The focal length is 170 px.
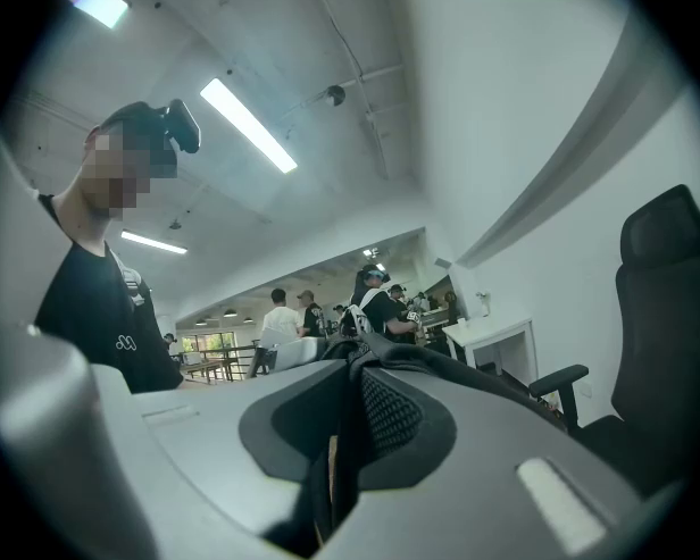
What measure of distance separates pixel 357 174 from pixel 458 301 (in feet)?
8.078

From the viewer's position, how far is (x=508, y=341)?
1353mm

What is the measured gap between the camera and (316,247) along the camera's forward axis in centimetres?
289.0

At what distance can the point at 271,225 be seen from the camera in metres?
3.162

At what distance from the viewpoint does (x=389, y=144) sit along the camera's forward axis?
6.456 feet

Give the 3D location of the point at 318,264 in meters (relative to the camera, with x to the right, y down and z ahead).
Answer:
(-0.525, -0.268, 2.854)

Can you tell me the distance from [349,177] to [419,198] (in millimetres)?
1168

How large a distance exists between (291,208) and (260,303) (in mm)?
2413

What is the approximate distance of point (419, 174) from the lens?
7.312 feet

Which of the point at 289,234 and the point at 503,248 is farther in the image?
the point at 289,234

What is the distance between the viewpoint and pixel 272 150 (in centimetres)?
137.1

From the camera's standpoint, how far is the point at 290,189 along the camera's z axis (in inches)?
96.29

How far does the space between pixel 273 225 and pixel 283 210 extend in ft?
1.421

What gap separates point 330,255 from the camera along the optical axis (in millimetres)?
2810

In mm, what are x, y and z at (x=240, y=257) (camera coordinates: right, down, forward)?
(-2336, -486, 3312)

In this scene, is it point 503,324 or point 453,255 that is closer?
point 503,324
